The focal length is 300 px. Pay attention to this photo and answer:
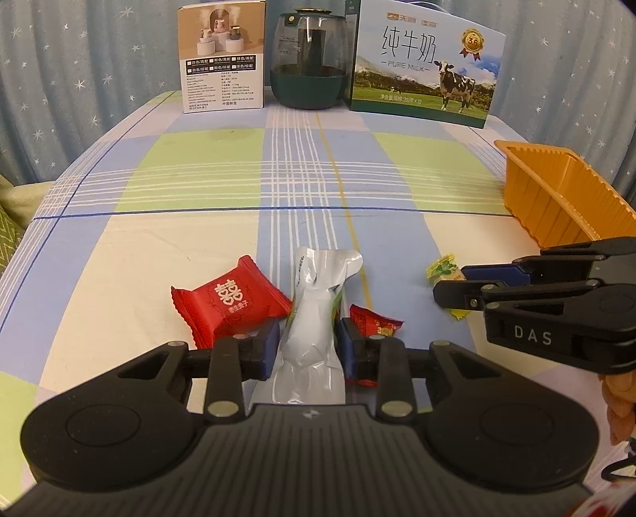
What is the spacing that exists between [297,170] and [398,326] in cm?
19.5

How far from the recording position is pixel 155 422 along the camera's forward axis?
0.050 m

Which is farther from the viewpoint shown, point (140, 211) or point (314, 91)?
point (314, 91)

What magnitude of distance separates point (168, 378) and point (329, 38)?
1.567ft

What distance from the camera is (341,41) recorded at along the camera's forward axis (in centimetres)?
38.0

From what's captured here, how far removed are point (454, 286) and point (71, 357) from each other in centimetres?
26.1

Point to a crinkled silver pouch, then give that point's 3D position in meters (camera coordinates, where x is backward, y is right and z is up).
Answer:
(316, 318), at (-0.147, 0.003, -0.033)

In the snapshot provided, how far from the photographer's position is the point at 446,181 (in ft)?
1.023

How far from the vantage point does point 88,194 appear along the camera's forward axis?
0.261 meters

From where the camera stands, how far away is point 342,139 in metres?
0.362

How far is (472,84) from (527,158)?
0.790 feet

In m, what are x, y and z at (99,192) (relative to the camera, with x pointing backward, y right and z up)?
(-0.265, -0.234, 0.067)

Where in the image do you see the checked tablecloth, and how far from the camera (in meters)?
(199,255), 0.215 meters

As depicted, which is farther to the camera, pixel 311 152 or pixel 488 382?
pixel 311 152

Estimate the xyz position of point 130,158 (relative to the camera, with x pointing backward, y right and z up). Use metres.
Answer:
(-0.313, -0.227, 0.118)

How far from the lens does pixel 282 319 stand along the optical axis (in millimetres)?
172

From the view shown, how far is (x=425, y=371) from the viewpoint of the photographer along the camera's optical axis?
91 mm

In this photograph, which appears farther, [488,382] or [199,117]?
[199,117]

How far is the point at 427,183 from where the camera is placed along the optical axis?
304 mm
